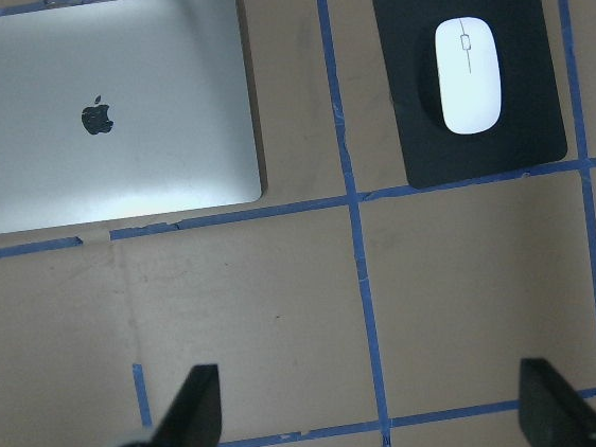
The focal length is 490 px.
Operator: How close are the fingertips to the mouse near 468,65, distance-wise in centimeters? Use a full sentence.
Robot: The mouse near 468,65 lies roughly 37.9 cm from the fingertips.
